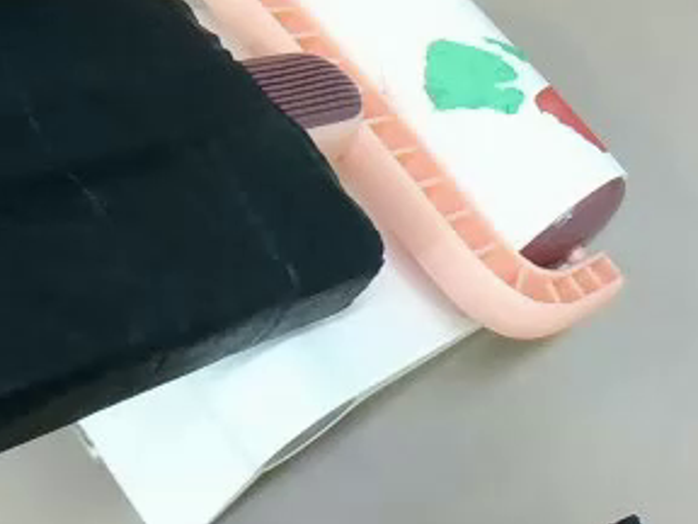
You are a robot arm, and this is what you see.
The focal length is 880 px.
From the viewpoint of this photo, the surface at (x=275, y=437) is 0.183 m away.
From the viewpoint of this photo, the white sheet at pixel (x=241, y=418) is 0.186 m away.
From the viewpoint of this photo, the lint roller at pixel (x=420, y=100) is 0.198 m away.
